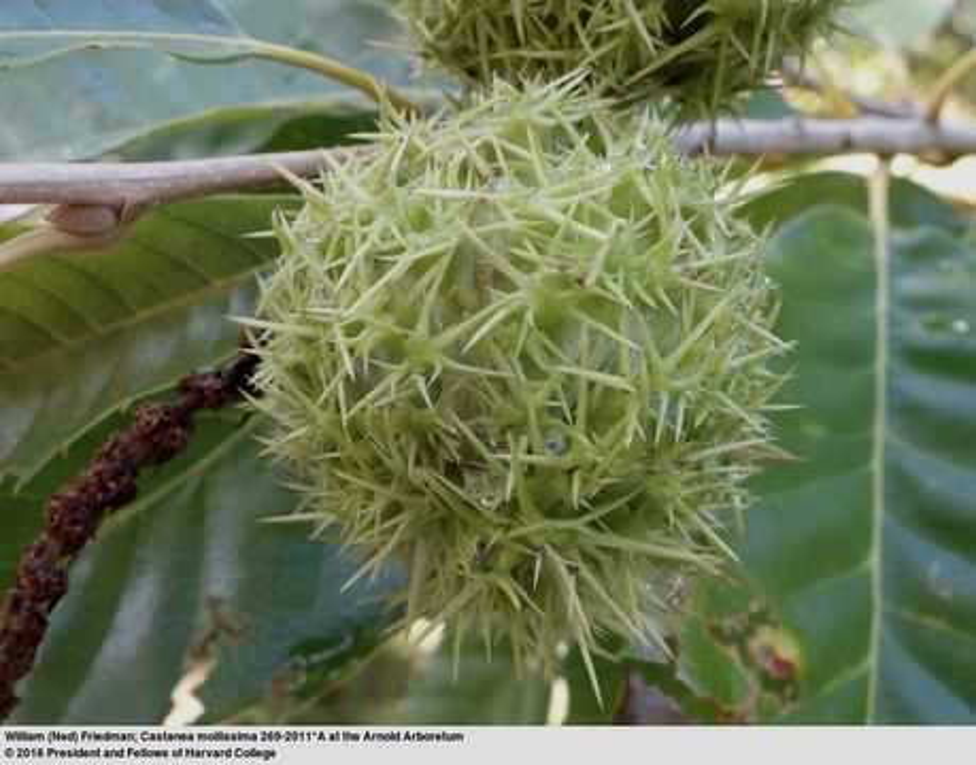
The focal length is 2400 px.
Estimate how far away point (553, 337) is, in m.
0.311
